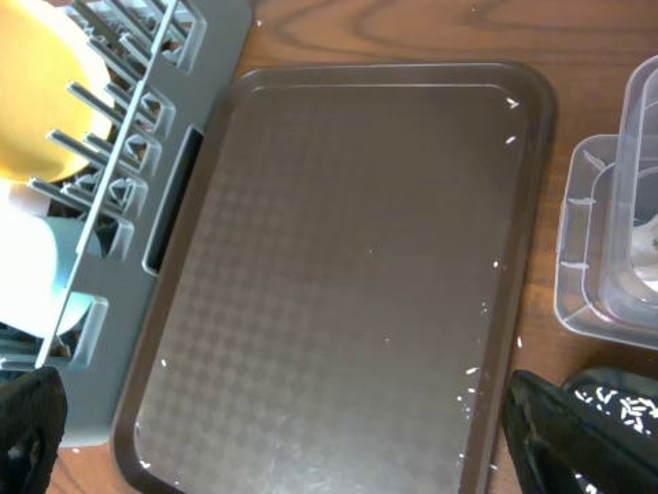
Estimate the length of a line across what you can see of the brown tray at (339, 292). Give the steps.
Actual size ≈ 30.0 cm
Opposite edges: (168, 248), (515, 313)
Apparent size = sqrt((515 - 168)^2 + (313 - 248)^2) = 353 px
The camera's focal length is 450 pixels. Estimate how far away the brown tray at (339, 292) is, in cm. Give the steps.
Depth = focal length * actual size / apparent size = 450 * 30.0 / 353 = 38.2 cm
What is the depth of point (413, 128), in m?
0.37
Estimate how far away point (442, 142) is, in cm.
35.7
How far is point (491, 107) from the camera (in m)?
0.35
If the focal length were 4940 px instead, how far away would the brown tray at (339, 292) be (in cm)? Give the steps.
Depth = focal length * actual size / apparent size = 4940 * 30.0 / 353 = 419.8 cm
